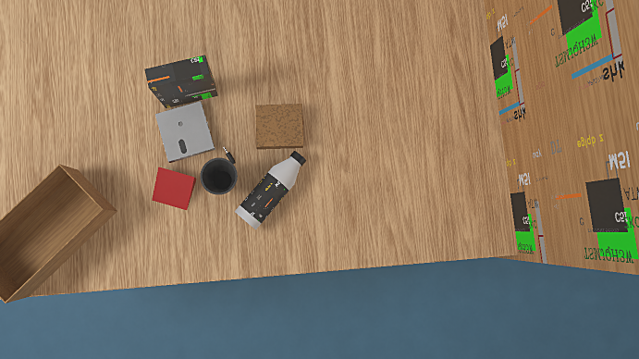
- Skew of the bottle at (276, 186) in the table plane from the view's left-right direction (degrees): 50
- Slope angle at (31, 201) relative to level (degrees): 90
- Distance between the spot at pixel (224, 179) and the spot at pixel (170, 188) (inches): 3.9
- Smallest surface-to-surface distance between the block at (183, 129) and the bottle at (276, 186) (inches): 4.2
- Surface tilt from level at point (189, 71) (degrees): 0
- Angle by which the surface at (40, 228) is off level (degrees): 0
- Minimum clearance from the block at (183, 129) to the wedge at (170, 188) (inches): 0.6
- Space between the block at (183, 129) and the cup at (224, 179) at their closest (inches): 1.5
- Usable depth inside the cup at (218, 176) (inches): 3.4
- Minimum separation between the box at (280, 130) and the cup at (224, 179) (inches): 2.4
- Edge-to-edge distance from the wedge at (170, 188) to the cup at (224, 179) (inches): 1.0
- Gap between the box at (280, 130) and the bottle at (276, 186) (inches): 0.3
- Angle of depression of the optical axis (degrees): 83
